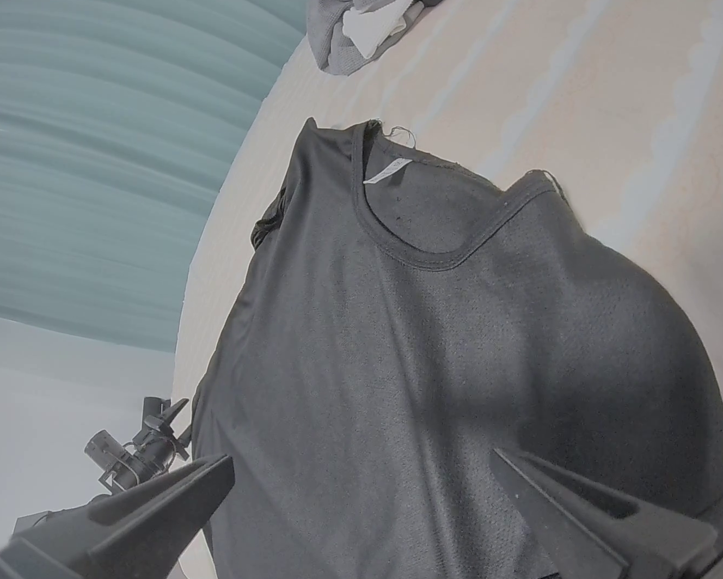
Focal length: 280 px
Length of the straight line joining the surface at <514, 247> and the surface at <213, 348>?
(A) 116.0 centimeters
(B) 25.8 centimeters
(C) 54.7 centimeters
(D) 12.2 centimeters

(C) 54.7 centimeters

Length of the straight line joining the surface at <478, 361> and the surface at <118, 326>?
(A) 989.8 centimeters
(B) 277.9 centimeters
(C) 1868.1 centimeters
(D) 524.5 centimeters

(B) 277.9 centimeters

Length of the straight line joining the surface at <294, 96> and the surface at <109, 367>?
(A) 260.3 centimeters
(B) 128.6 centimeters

(A) 260.3 centimeters

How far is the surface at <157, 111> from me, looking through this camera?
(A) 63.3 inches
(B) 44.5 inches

(B) 44.5 inches

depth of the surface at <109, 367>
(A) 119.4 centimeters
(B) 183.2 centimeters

(B) 183.2 centimeters

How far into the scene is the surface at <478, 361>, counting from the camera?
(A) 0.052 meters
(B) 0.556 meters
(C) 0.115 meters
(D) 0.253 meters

(C) 0.115 meters

